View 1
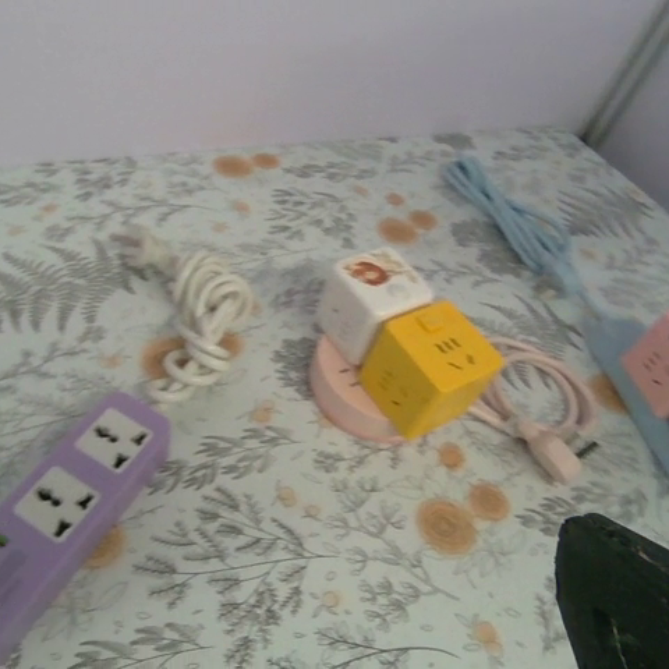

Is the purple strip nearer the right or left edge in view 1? left
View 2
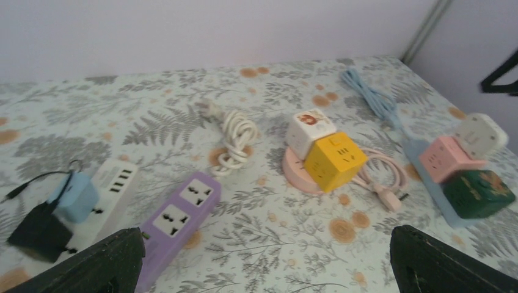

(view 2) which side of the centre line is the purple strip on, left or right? left
